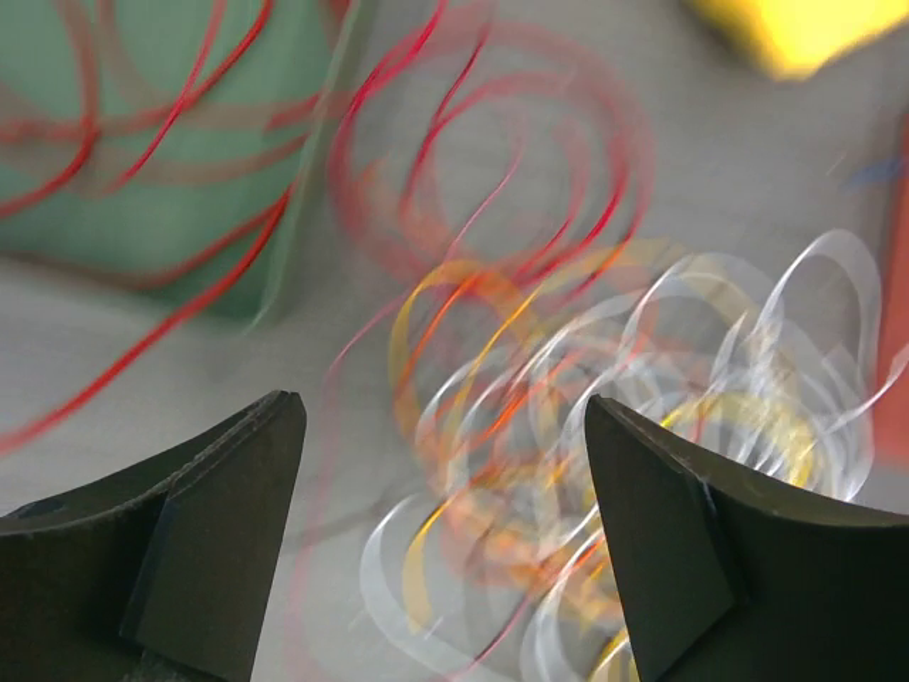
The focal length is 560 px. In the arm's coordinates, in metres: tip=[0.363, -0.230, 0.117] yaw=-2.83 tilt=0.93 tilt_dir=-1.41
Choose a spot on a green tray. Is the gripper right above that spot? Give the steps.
Green tray: pixel (142, 171)
Going straight down, the gripper lands at: (400, 394)
Offset right in the picture: about -0.107 m
Offset up in the picture: about 0.093 m
Picture right, in the arm's axes = (cos(yaw), sin(yaw)) = (cos(-2.83), sin(-2.83)) = (-0.952, -0.307)
Picture up, in the arm's axes = (-sin(yaw), cos(yaw)) = (0.307, -0.952)
Move = offset right * picture right + offset up * picture up = -0.107 * (-0.952, -0.307) + 0.093 * (0.307, -0.952) = (0.130, -0.056) m
Target = tip + move = (0.363, -0.230) + (0.130, -0.056) = (0.493, -0.286) m
Length of the move = sqrt(0.130^2 + (-0.056)^2) = 0.142 m
Lined up (within 0.02 m)? 0.142 >= 0.02, so no
